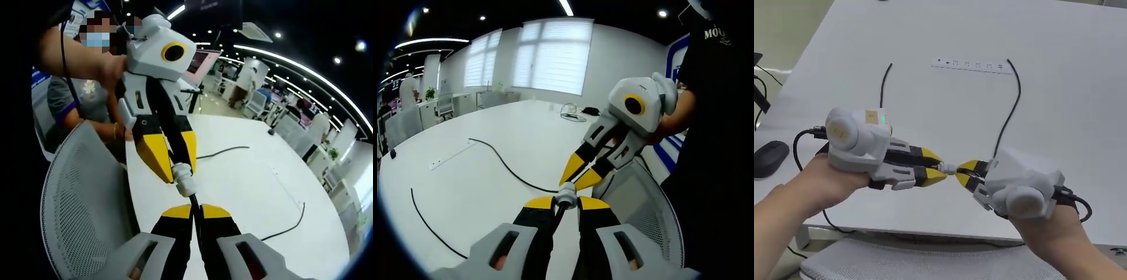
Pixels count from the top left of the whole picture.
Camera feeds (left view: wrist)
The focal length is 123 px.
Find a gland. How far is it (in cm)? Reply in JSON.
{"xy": [183, 179], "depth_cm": 11.2}
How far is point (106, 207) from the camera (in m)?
0.19
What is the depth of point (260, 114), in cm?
243.0
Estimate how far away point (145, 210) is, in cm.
24.2
